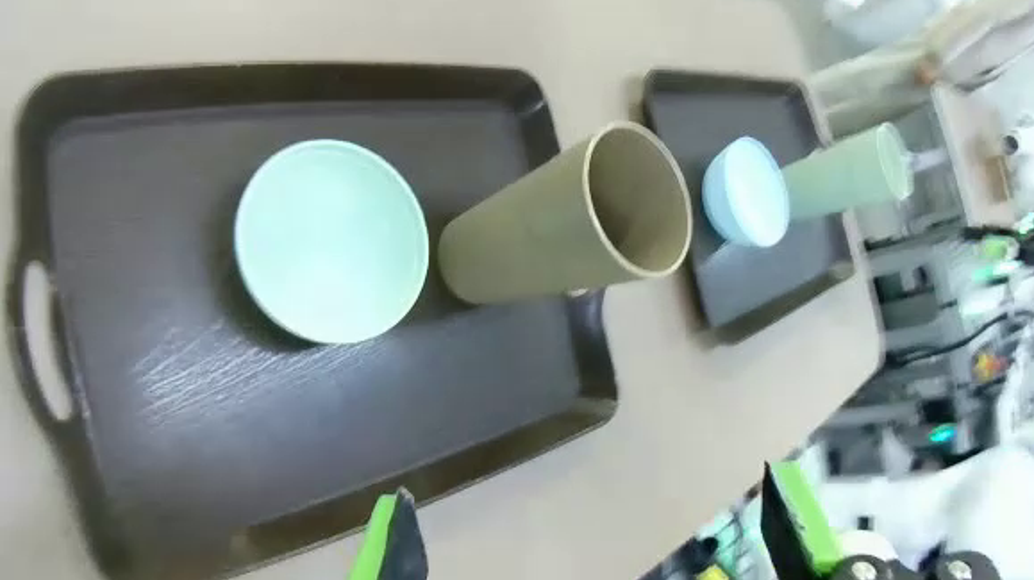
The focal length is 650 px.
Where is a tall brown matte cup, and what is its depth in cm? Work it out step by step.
Pixel: (536, 241)
Opposite edges: (550, 159), (577, 294)
Apparent span = √((577 - 550)² + (294 - 159)²) = 138 px
Actual span ≈ 7.9 cm
Distance from the camera = focal length · actual span / apparent span = 650 · 7.9 / 138 = 37.2 cm
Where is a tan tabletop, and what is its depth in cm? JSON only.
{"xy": [715, 400], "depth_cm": 64.4}
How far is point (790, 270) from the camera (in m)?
0.774
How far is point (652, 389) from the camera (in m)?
0.586
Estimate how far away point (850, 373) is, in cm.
86.5
